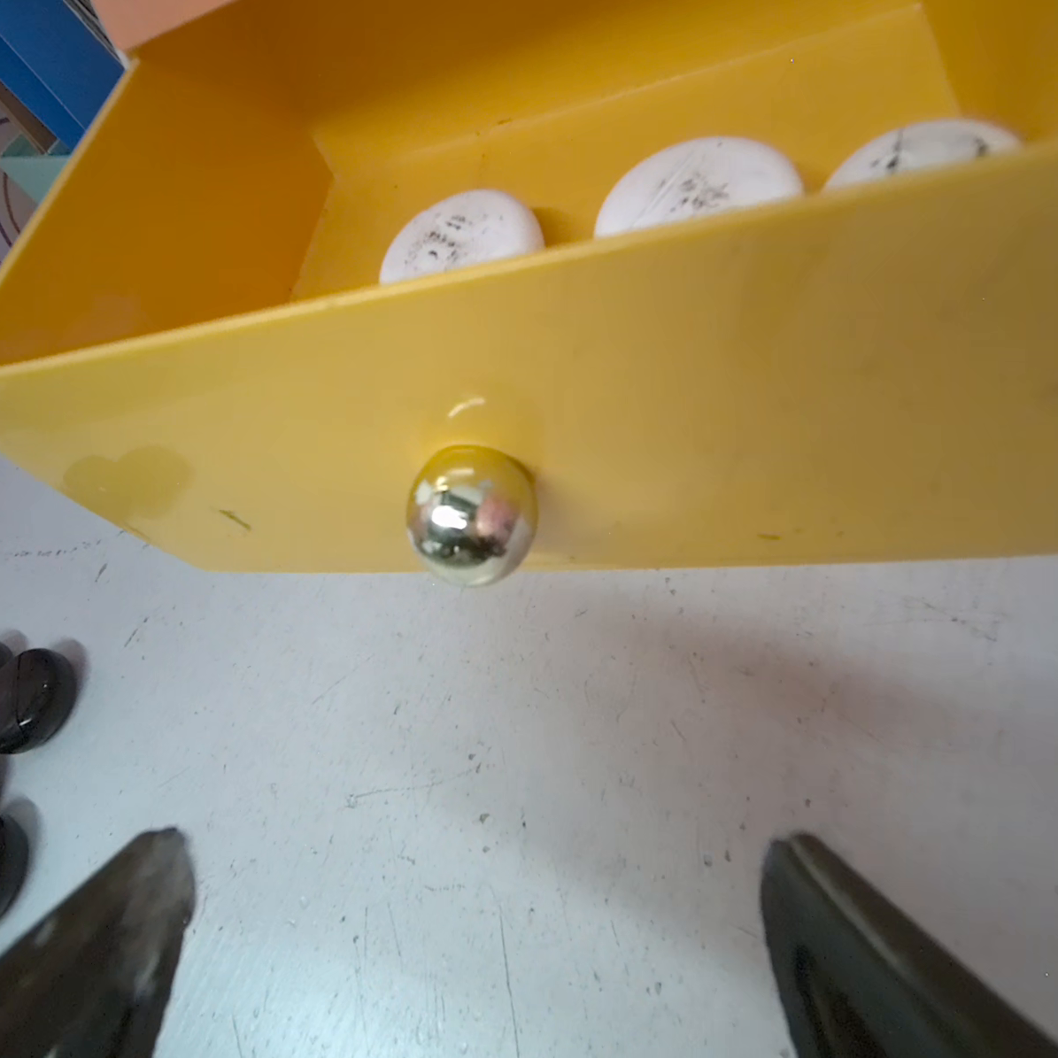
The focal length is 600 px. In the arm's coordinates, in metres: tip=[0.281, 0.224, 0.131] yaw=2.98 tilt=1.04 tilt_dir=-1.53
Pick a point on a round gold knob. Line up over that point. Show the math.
Round gold knob: at (472, 518)
Spot straight below the gripper: (607, 893)
Offset right in the picture ≈ 0.005 m (as if seen from straight overhead; perspective puts the point's pixel left of the landing spot)
Offset up in the picture ≈ 0.046 m
Picture right, in the arm's axes = (cos(yaw), sin(yaw)) = (cos(2.98), sin(2.98)) = (-0.987, 0.161)
Picture up, in the arm's axes = (-sin(yaw), cos(yaw)) = (-0.161, -0.987)
Move = offset right × picture right + offset up × picture up = 0.005 × (-0.987, 0.161) + 0.046 × (-0.161, -0.987) = (-0.012, -0.045) m
Target = tip + move = (0.281, 0.224) + (-0.012, -0.045) = (0.269, 0.179) m
Length of the move = √((-0.012)² + (-0.045)²) = 0.047 m
Lined up before moving (within 0.02 m)? 0.047 ≥ 0.02, so no
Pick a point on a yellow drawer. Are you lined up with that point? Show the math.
Yellow drawer: at (985, 359)
Spot straight below the gripper: (607, 893)
Offset right in the picture ≈ 0.075 m
Offset up in the picture ≈ 0.050 m
Picture right, in the arm's axes = (cos(yaw), sin(yaw)) = (cos(2.98), sin(2.98)) = (-0.987, 0.161)
Picture up, in the arm's axes = (-sin(yaw), cos(yaw)) = (-0.161, -0.987)
Move = offset right × picture right + offset up × picture up = 0.075 × (-0.987, 0.161) + 0.050 × (-0.161, -0.987) = (-0.082, -0.037) m
Target = tip + move = (0.281, 0.224) + (-0.082, -0.037) = (0.199, 0.187) m
Length of the move = √((-0.082)² + (-0.037)²) = 0.090 m
Lined up (within 0.02 m)? 0.090 ≥ 0.02, so no
